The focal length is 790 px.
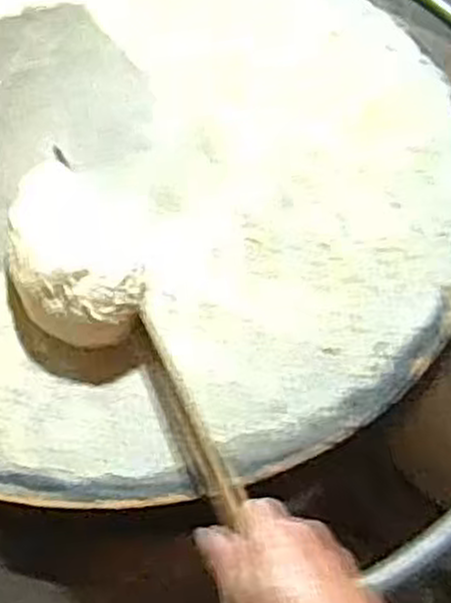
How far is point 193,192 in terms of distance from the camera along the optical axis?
65.2cm

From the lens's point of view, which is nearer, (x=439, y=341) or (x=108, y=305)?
(x=108, y=305)

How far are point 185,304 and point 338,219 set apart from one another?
0.149 meters

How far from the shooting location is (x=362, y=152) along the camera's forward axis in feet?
2.277

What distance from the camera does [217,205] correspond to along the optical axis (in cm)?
64.7

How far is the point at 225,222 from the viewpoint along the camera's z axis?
63.7 centimetres

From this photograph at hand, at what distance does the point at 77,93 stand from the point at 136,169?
0.360 ft

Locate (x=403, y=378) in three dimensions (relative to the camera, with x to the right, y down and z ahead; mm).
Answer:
(123, 52, 585)

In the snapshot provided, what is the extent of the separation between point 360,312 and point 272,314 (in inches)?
2.62

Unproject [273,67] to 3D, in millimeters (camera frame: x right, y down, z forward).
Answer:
(45, -224, 750)

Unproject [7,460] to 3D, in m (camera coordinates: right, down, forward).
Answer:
(-0.149, 0.108, 0.529)

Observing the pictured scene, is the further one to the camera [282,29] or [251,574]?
[282,29]

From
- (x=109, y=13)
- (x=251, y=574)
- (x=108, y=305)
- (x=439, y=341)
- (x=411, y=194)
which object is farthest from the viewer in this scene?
(x=109, y=13)

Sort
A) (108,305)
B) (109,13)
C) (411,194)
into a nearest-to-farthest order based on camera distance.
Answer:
(108,305)
(411,194)
(109,13)

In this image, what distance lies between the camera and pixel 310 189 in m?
0.669

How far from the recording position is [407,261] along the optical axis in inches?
25.31

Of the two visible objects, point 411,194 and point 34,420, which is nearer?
point 34,420

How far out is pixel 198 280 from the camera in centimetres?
60.8

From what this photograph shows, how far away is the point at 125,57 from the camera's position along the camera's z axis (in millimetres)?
734

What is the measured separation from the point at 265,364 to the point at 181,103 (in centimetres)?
26.6

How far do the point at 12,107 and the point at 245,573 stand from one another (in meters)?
0.454

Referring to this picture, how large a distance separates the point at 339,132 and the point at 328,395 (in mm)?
252

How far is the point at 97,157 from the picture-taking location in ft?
2.157
